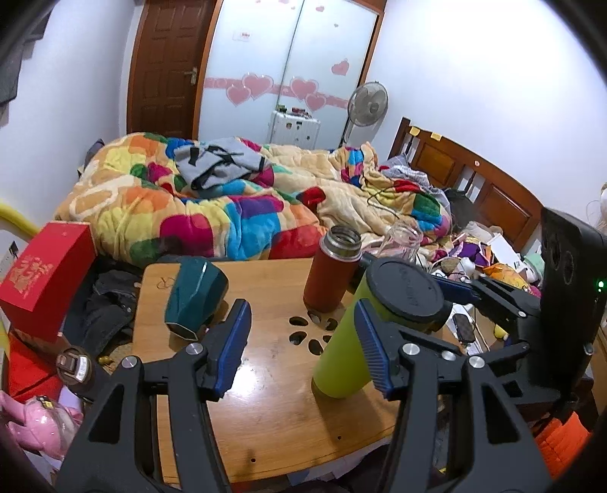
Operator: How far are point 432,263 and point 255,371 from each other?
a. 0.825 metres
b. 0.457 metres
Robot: a.
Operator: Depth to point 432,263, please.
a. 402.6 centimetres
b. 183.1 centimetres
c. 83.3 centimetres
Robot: c.
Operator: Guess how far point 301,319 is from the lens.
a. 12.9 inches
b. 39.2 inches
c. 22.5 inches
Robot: a.
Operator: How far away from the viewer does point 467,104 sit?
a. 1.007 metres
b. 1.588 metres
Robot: a.
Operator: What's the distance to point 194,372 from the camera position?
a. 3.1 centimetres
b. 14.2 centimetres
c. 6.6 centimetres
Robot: c.
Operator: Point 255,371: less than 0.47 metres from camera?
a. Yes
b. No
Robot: a.
